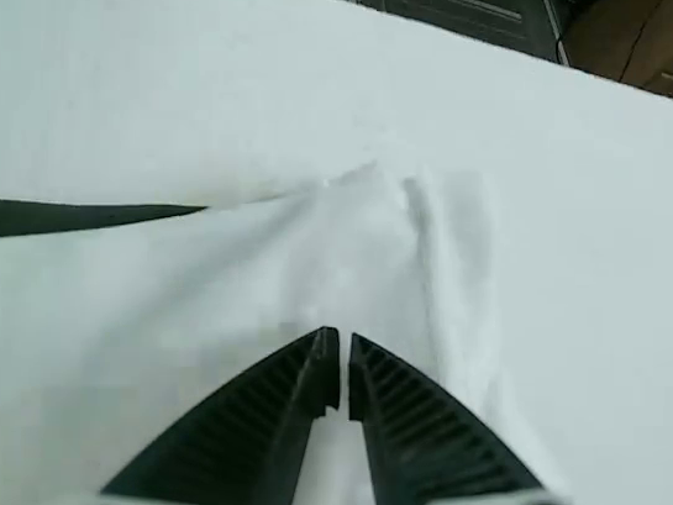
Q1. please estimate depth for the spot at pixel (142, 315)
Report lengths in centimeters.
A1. Approx. 18 centimetres

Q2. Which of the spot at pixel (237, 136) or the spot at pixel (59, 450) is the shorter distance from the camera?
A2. The spot at pixel (59, 450)

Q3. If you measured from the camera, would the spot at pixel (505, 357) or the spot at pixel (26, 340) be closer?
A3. The spot at pixel (26, 340)

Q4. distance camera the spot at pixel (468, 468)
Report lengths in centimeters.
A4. Approx. 9 centimetres

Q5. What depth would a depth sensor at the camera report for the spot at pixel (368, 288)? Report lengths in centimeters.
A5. Approx. 21 centimetres

